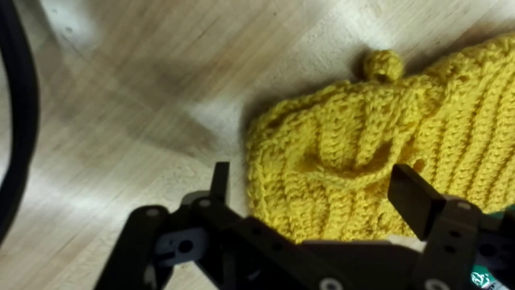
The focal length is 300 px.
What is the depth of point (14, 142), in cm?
12.4
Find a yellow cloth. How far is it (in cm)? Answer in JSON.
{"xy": [329, 209], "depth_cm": 19.3}
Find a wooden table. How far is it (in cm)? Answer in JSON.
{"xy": [161, 168], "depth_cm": 16.1}
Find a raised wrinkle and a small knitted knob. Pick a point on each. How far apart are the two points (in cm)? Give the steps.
Raised wrinkle: pixel (350, 181), depth ~ 18.0 cm
Small knitted knob: pixel (383, 66), depth ~ 16.4 cm
Difference in the image plane ~ 6.7 cm
Depth difference = 18.0 - 16.4 = 1.6 cm
Distance = sqrt(difference in the image plane**2 + depth difference**2) = sqrt(6.7**2 + 1.6**2) = 6.9 cm
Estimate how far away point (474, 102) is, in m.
0.204
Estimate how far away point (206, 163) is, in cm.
16.9
